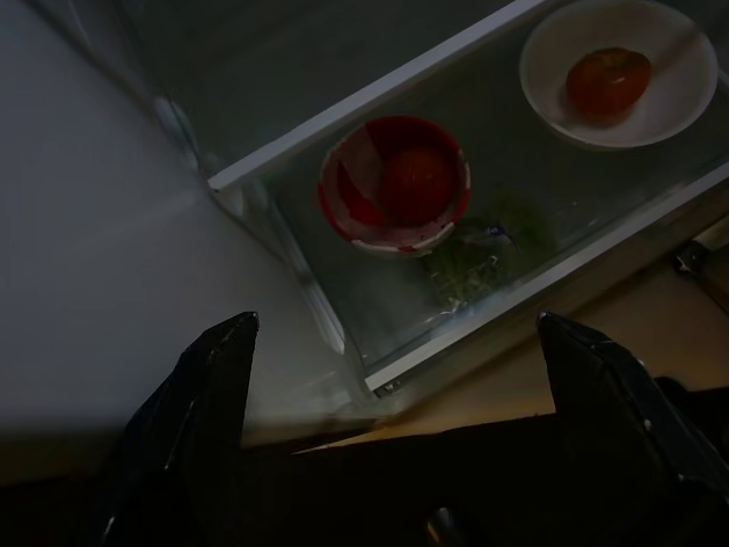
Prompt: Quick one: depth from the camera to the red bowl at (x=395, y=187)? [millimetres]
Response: 426 millimetres.

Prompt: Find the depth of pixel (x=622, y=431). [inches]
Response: 2.9 inches.

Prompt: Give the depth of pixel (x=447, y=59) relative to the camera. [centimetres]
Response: 25.1 centimetres.

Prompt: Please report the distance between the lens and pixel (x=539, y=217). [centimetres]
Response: 53.7 centimetres.

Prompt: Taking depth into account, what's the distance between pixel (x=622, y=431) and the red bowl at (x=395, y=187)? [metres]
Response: 0.368 metres.

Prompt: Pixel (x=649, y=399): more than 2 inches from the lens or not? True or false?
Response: True.

